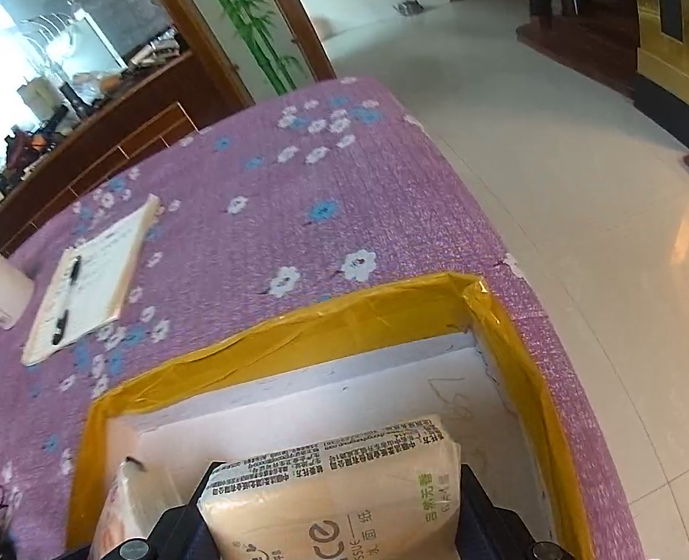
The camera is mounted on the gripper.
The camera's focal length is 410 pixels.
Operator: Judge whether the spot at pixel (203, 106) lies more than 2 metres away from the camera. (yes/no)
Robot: No.
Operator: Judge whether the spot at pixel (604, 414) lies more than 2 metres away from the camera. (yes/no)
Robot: No.
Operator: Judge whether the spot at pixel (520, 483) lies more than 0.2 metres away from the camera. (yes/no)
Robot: No.
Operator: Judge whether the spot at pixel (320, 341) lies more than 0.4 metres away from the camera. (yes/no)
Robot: No.
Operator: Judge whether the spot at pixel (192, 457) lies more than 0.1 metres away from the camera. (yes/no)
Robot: Yes.
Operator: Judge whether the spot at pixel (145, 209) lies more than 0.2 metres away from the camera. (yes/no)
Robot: Yes.
